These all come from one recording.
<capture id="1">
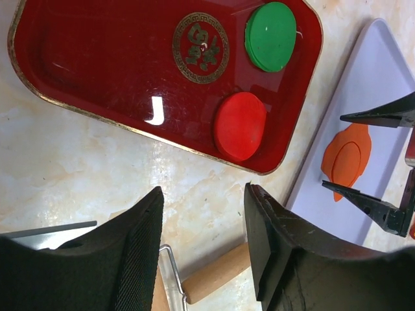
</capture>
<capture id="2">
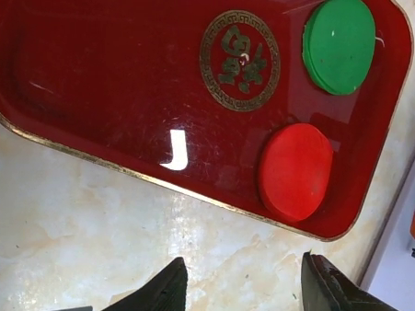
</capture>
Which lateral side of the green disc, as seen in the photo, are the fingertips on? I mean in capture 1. Left
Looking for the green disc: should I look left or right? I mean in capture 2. Right
